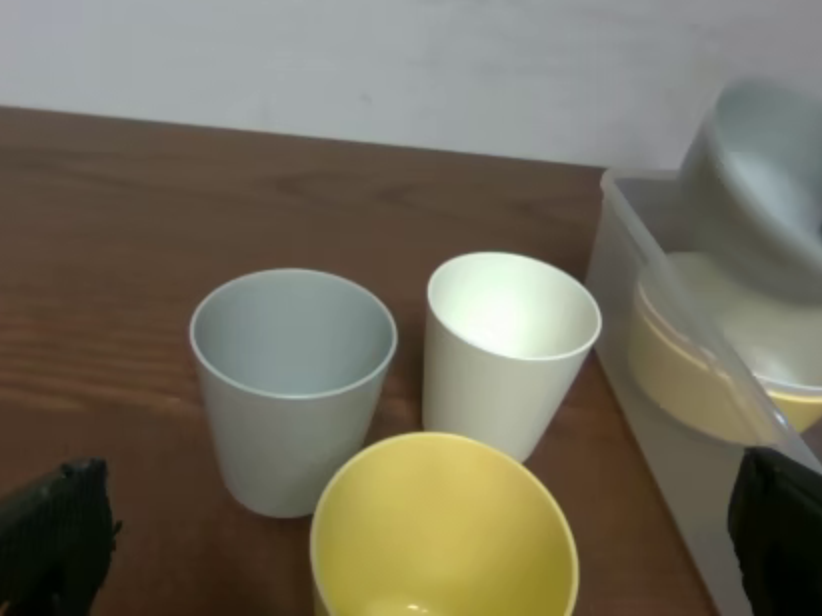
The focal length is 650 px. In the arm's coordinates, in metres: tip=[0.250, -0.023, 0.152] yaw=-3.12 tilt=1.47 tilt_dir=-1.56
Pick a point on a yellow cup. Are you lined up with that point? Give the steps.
Yellow cup: at (441, 537)
Going straight down, the gripper lands: below the image
Offset right in the image ≈ 0.031 m
Offset up in the image ≈ 0.078 m
Image right, in the arm's axes = (cos(yaw), sin(yaw)) = (cos(-3.12), sin(-3.12)) = (-1.000, -0.022)
Image up, in the arm's axes = (-sin(yaw), cos(yaw)) = (0.022, -1.000)
Move = offset right * image right + offset up * image up = 0.031 * (-1.000, -0.022) + 0.078 * (0.022, -1.000) = (-0.029, -0.079) m
Target = tip + move = (0.250, -0.023) + (-0.029, -0.079) = (0.221, -0.102) m
Length of the move = sqrt((-0.029)^2 + (-0.079)^2) = 0.084 m
Lined up (within 0.02 m)? 0.084 >= 0.02, so no
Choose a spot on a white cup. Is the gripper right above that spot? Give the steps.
White cup: at (513, 319)
Going straight down, the gripper lands: below the image
Offset right in the image ≈ 0.068 m
Offset up in the image ≈ 0.196 m
Image right, in the arm's axes = (cos(yaw), sin(yaw)) = (cos(-3.12), sin(-3.12)) = (-1.000, -0.022)
Image up, in the arm's axes = (-sin(yaw), cos(yaw)) = (0.022, -1.000)
Move = offset right * image right + offset up * image up = 0.068 * (-1.000, -0.022) + 0.196 * (0.022, -1.000) = (-0.064, -0.197) m
Target = tip + move = (0.250, -0.023) + (-0.064, -0.197) = (0.186, -0.220) m
Length of the move = sqrt((-0.064)^2 + (-0.197)^2) = 0.207 m
Lined up (within 0.02 m)? 0.207 >= 0.02, so no
